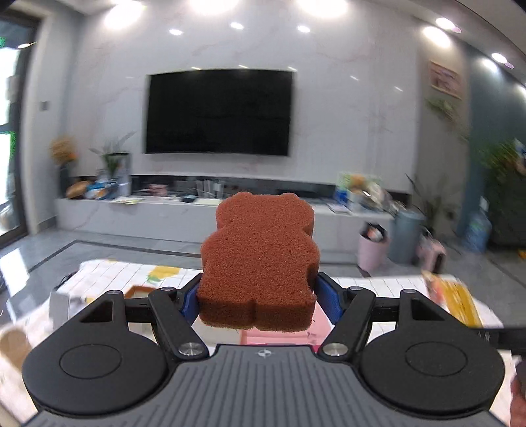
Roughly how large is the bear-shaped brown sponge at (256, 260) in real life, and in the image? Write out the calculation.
Actual span ≈ 6.2 cm
Opposite edges: (200, 256), (318, 265)
Apparent span = √((318 − 200)² + (265 − 256)²) = 118 px
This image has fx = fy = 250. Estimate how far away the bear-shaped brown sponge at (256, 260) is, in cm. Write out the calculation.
Distance = focal length × actual span ÷ apparent span = 250 × 6.2 ÷ 118 = 13.1 cm
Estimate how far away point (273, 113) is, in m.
1.690
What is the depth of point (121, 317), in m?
0.069
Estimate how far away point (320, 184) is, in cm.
193.5
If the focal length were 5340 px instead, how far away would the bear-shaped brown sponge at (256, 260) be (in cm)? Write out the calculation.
Distance = focal length × actual span ÷ apparent span = 5340 × 6.2 ÷ 118 = 280.6 cm
